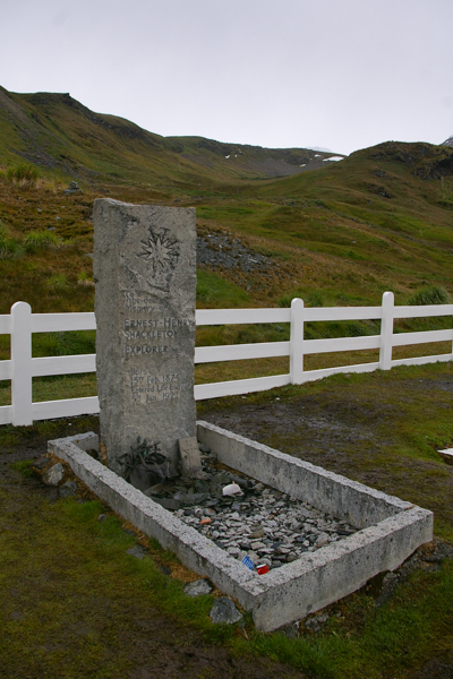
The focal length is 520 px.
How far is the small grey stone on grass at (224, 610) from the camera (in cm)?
276.6
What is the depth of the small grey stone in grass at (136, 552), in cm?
347.5
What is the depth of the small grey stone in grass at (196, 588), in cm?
299.0
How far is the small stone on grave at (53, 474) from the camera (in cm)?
478.9
